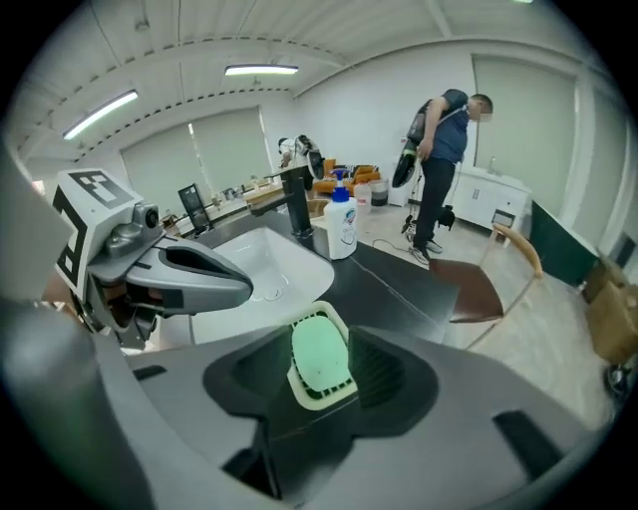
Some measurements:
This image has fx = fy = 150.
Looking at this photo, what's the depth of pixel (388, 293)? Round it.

About 22 centimetres.

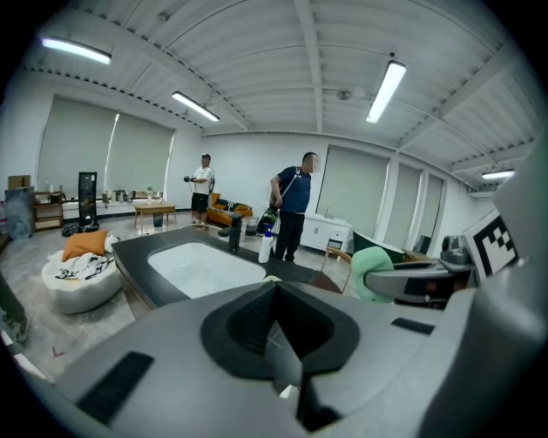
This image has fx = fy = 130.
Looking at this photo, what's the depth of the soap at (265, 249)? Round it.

About 52 centimetres.

